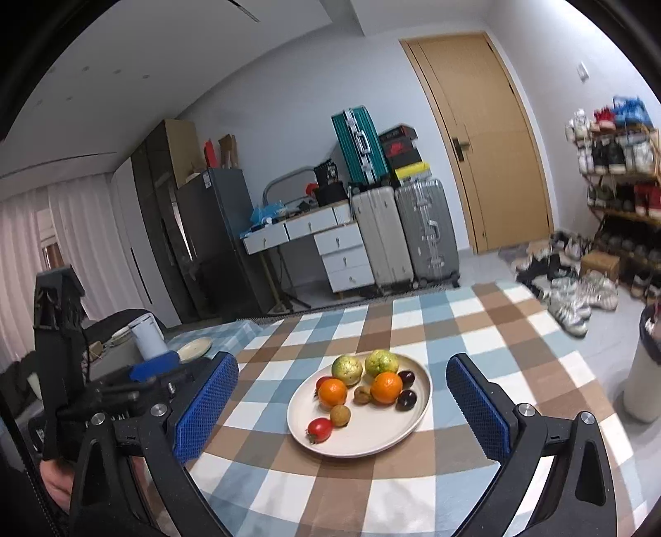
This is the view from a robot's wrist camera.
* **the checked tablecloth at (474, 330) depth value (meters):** 0.40
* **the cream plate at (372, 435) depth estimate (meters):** 0.27
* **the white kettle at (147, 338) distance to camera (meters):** 0.89
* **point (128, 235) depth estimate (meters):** 2.43
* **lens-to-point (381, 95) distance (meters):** 1.78
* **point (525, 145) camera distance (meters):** 1.61
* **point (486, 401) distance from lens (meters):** 0.07
